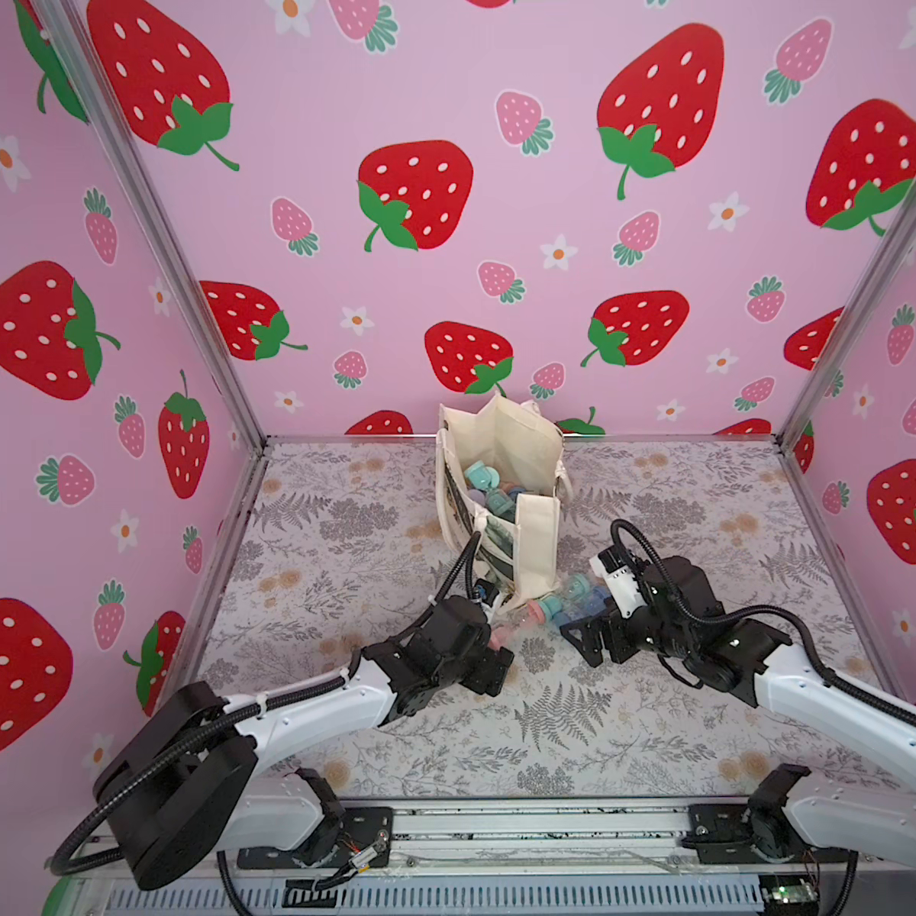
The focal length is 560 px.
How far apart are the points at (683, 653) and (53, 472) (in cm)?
81.1
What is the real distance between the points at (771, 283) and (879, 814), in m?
0.84
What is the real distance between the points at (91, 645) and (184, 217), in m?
0.67
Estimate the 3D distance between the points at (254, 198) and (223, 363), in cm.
32.8
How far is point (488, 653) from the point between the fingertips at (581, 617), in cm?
15.3
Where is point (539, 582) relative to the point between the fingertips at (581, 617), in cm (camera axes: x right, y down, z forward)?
-4.9, -2.5, 16.2
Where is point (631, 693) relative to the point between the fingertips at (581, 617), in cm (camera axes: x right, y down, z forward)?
9.0, 13.5, 6.2
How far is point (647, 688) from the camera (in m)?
0.89
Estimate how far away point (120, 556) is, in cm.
82.5
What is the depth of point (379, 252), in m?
0.94
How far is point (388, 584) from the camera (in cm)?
101.0
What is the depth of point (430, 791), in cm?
79.4
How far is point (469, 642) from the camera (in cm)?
68.3
